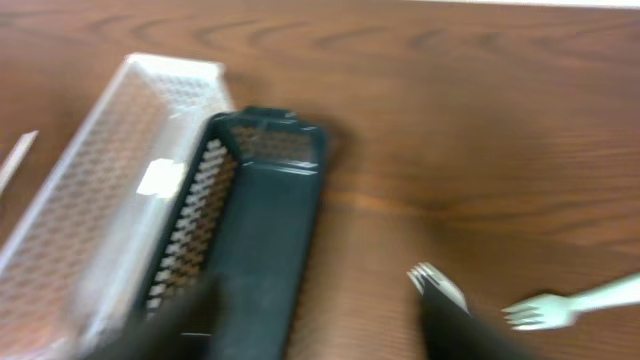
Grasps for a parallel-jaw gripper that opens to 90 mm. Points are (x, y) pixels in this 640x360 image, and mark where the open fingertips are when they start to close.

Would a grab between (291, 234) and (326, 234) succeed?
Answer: Yes

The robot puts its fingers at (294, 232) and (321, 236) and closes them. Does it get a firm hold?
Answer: Yes

